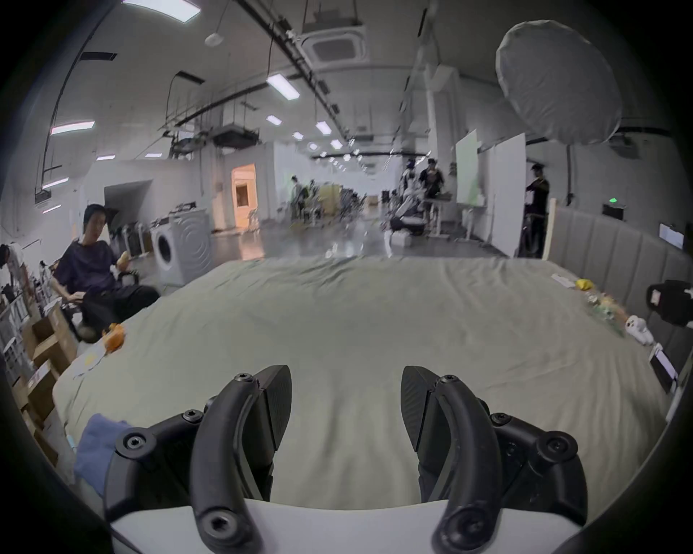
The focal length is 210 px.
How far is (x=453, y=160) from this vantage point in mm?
4609

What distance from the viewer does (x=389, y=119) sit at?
5854 millimetres

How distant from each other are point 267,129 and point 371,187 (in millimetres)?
4297

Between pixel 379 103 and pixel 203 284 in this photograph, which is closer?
pixel 203 284

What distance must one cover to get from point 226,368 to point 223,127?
7178 mm

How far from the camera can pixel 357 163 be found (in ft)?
20.90

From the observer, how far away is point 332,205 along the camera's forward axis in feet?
20.90

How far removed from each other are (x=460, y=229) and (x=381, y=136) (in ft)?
14.88

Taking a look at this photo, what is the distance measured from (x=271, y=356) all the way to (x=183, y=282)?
2.28 metres

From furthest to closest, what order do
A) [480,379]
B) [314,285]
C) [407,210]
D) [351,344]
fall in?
[407,210] > [314,285] > [351,344] > [480,379]

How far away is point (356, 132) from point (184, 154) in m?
6.18

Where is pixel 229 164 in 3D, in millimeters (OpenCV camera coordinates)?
(-4180, -4034, 5807)

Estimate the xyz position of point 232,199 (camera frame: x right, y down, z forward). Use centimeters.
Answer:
(-400.5, -275.9, 617.5)

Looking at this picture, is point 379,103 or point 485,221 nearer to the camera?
point 485,221

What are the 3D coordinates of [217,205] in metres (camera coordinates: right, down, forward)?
(-4.452, -2.489, 5.885)

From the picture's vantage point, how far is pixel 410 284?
2.206 feet

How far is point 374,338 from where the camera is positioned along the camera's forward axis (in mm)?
421

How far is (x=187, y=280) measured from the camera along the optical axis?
6.320 ft

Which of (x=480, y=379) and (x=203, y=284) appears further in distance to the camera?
(x=203, y=284)

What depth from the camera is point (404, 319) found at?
1.594ft

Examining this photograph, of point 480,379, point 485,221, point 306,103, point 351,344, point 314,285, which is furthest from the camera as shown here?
point 306,103

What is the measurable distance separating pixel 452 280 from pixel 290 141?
25.172 feet

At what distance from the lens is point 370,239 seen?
3.80 meters
